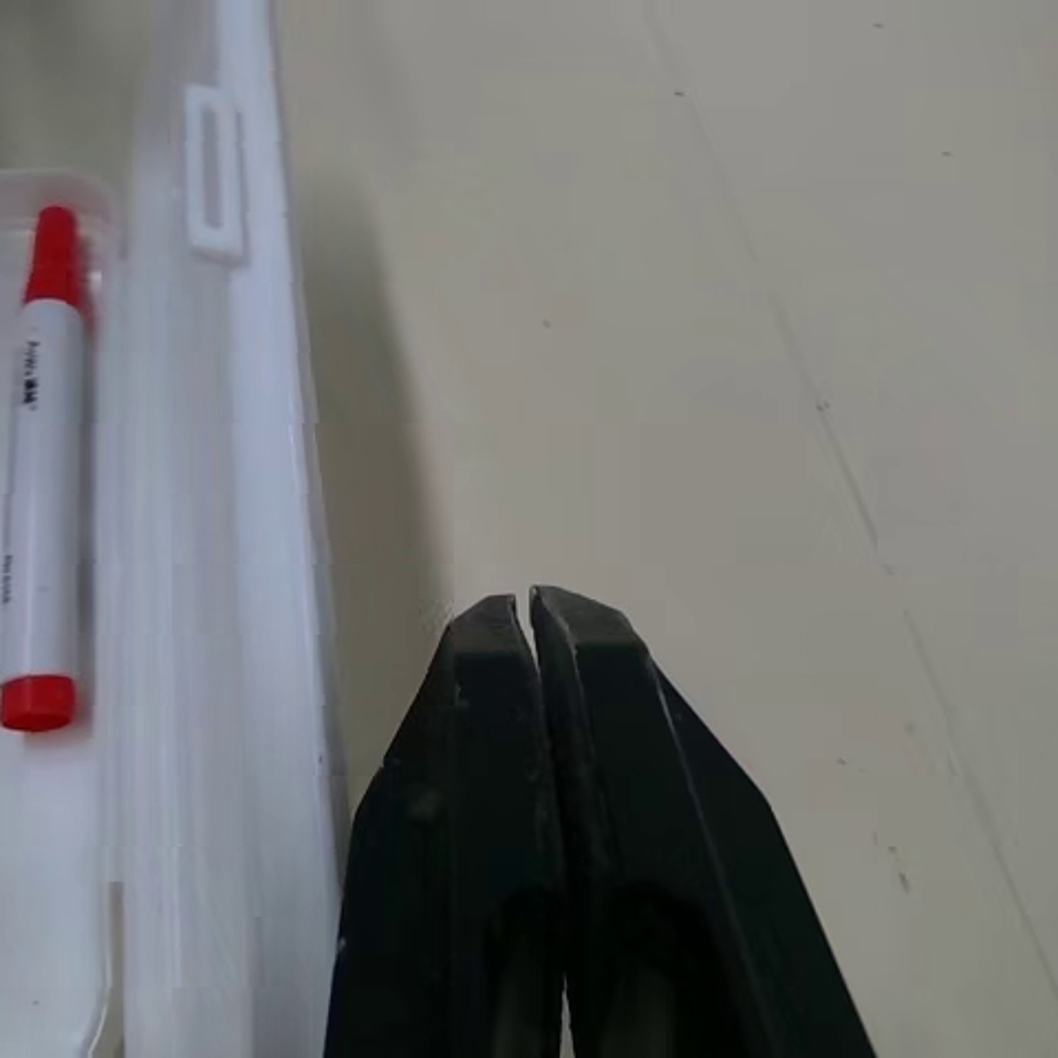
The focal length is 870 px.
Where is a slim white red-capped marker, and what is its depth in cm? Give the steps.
Position in the image: (40, 699)
Edges: (9, 468), (82, 470)
Size in pixels = √((82 − 9)² + (470 − 468)²) = 73 px
Actual size ≈ 1.4 cm
Depth = focal length × actual size / size in pixels = 870 × 1.4 / 73 = 16.7 cm
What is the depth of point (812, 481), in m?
0.21
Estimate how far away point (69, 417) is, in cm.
18.1
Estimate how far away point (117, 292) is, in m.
0.20
